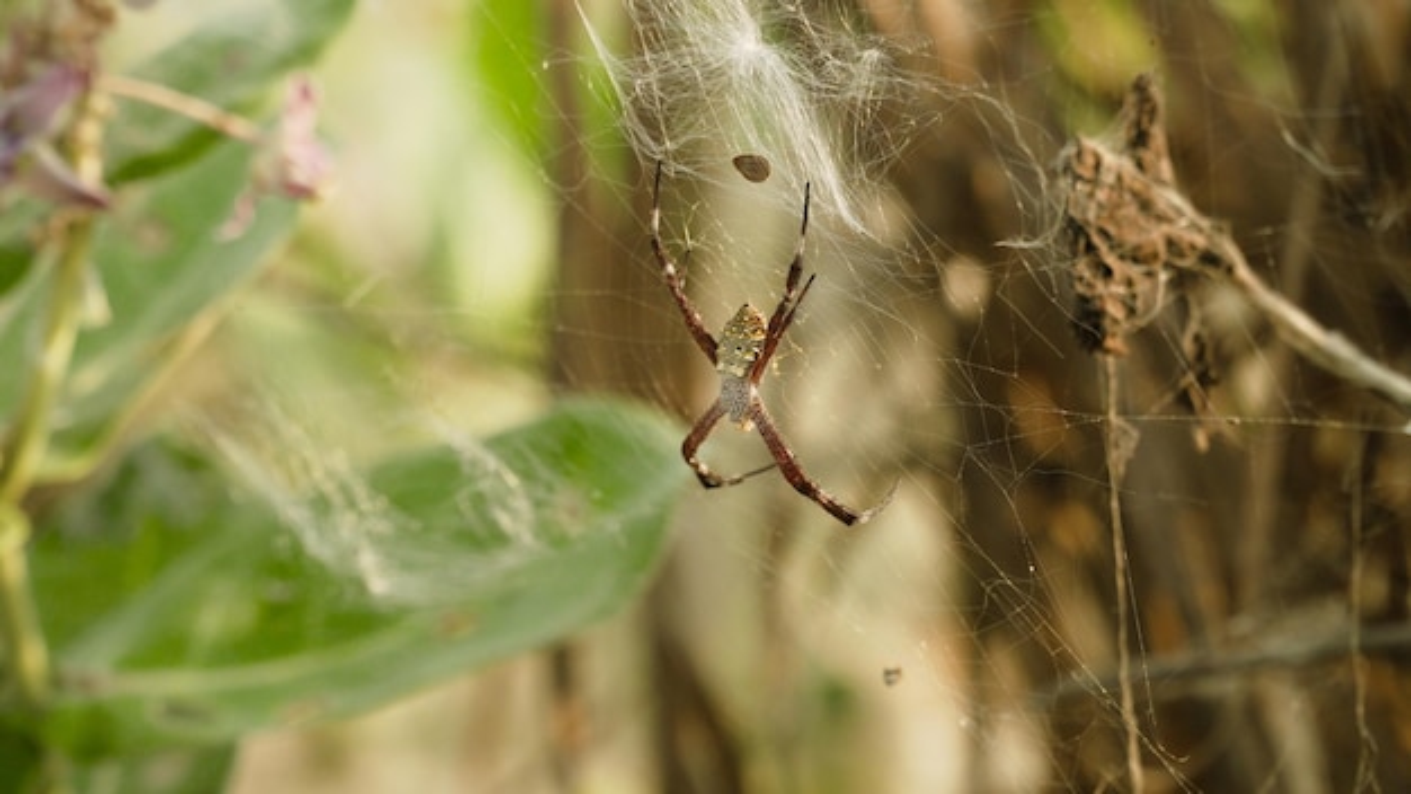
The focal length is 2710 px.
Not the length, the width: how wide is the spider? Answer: Close to 2.3 cm.
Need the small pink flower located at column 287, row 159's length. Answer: Looks like 1.9 cm.
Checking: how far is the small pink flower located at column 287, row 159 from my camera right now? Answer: Somewhere near 32.0 cm.
